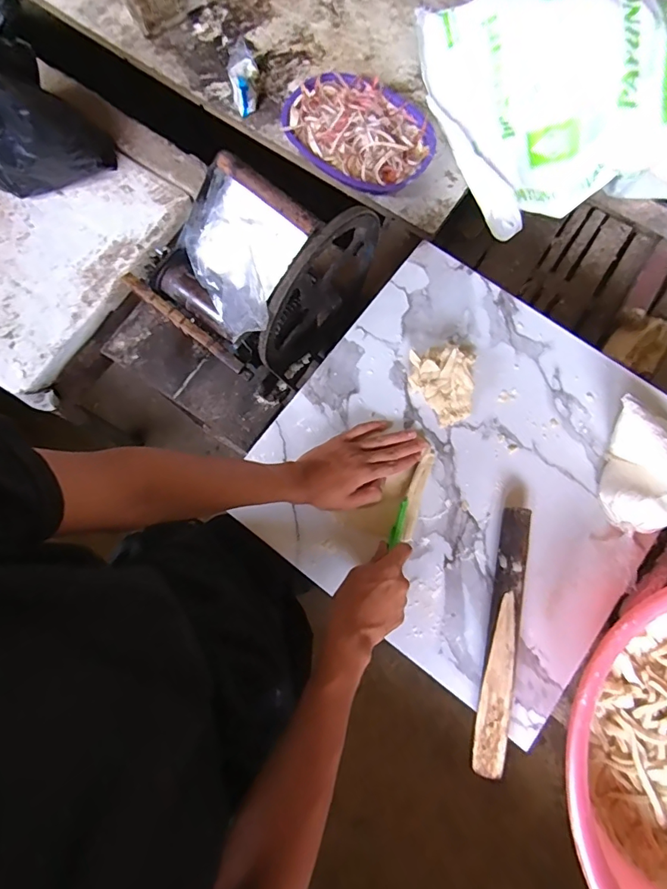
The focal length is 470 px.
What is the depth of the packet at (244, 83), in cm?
98.0
